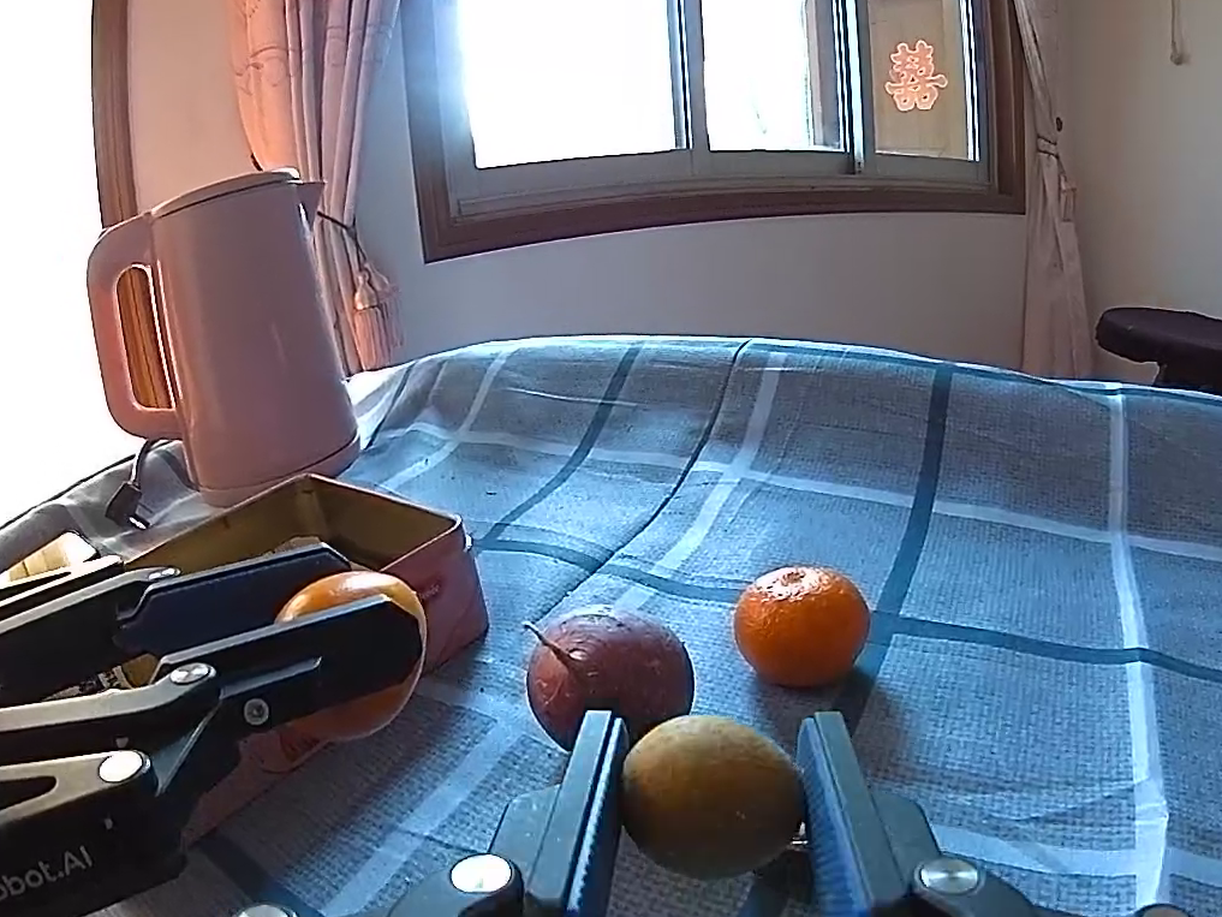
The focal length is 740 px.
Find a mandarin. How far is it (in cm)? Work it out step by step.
Pixel: (802, 625)
Endpoints: (732, 627), (870, 627)
Size in the image = 870 - 732 = 138 px
Actual size ~ 4.9 cm
Distance = focal length * actual size / size in the image = 740 * 4.9 / 138 = 26.3 cm
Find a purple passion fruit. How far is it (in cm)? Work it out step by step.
Pixel: (607, 668)
Endpoints: (526, 686), (690, 660)
Size in the image = sqrt((690 - 526)**2 + (686 - 660)**2) = 166 px
Actual size ~ 5.0 cm
Distance = focal length * actual size / size in the image = 740 * 5.0 / 166 = 22.3 cm
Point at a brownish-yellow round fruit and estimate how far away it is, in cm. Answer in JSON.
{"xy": [710, 796], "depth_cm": 10.2}
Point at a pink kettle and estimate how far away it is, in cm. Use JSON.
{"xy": [226, 353], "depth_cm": 42.1}
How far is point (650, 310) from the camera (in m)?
1.442
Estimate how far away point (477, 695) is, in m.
0.260
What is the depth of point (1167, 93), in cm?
169.2
